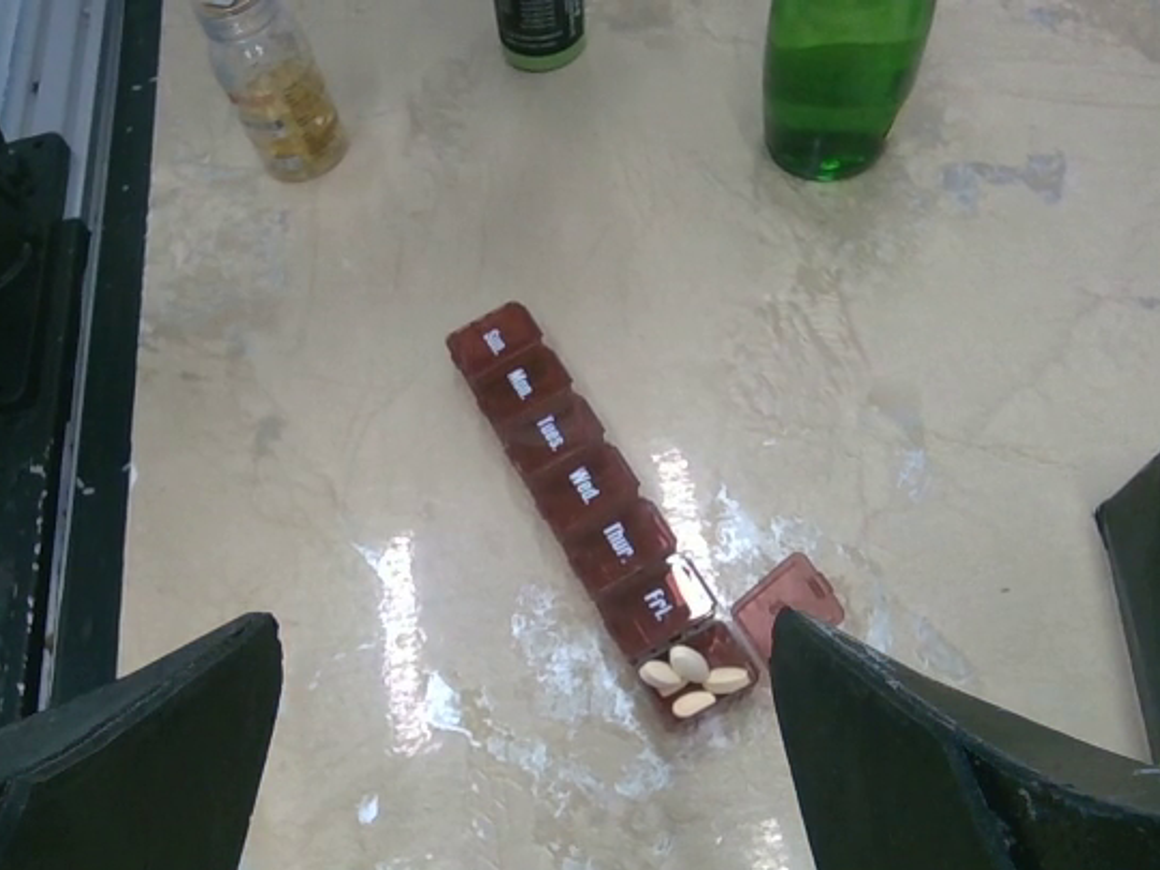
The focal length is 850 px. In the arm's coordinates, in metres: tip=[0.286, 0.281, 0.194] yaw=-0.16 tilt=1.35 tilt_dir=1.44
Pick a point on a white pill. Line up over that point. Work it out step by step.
White pill: at (688, 660)
Spot straight below the gripper: (596, 800)
Offset right in the picture ~ 0.035 m
Offset up in the picture ~ 0.044 m
Picture right, in the arm's axes = (cos(yaw), sin(yaw)) = (cos(-0.16), sin(-0.16)) = (0.987, -0.159)
Picture up, in the arm's axes = (-sin(yaw), cos(yaw)) = (0.159, 0.987)
Move = offset right * picture right + offset up * picture up = 0.035 * (0.987, -0.159) + 0.044 * (0.159, 0.987) = (0.042, 0.038) m
New position = tip + move = (0.286, 0.281) + (0.042, 0.038) = (0.328, 0.319) m
Length of the move = sqrt(0.042**2 + 0.038**2) = 0.057 m
Lined up to begin with (within 0.02 m)? 0.057 >= 0.02, so no
